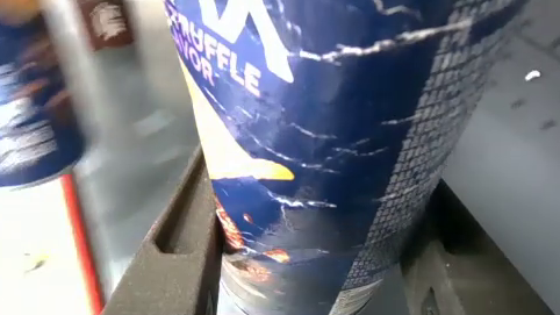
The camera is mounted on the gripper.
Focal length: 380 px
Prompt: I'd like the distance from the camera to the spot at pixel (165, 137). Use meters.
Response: 0.275 meters.

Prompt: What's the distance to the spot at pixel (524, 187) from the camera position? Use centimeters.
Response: 25.5 centimeters.

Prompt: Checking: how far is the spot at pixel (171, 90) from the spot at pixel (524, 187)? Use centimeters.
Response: 26.9 centimeters.

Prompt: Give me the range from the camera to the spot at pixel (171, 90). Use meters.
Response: 0.307 meters.

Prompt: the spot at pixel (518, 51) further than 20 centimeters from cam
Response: Yes.

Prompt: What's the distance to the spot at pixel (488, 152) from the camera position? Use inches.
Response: 10.8 inches.

